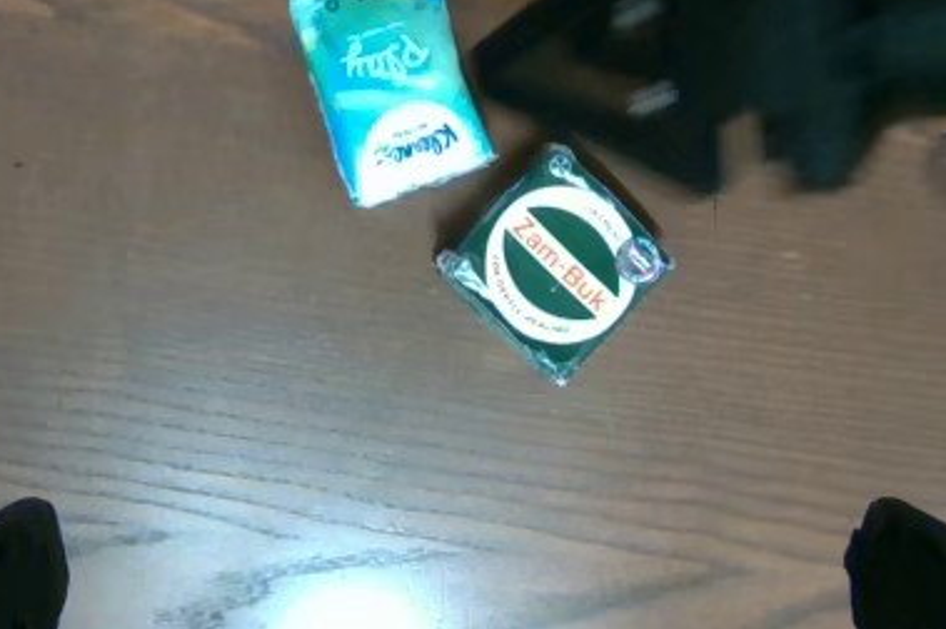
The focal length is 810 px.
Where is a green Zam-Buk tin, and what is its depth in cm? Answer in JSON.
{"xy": [560, 260], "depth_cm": 29.1}
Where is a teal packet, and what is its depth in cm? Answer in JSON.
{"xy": [373, 21], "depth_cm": 27.4}
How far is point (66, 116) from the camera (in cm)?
29.2
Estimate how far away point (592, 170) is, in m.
0.317
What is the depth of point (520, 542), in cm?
31.4
